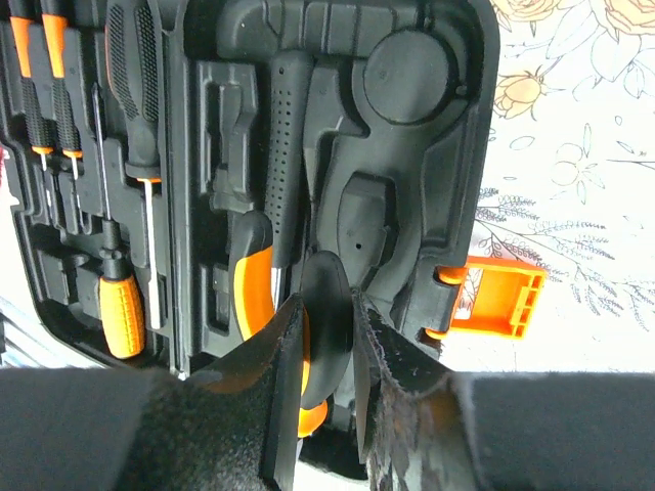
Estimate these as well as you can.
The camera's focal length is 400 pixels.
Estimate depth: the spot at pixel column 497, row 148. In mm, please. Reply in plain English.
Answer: About 173 mm.
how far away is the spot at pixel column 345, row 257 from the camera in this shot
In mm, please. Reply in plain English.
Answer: Depth: 196 mm.
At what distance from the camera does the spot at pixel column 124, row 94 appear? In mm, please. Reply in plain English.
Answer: Its depth is about 202 mm.
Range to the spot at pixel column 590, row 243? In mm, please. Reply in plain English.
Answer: Looks like 170 mm.
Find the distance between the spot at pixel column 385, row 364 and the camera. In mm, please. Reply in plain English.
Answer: The spot at pixel column 385, row 364 sits about 80 mm away.
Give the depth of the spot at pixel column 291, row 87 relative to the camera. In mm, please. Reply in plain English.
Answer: Estimated at 178 mm.
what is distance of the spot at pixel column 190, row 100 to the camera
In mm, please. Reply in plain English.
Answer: Around 191 mm.
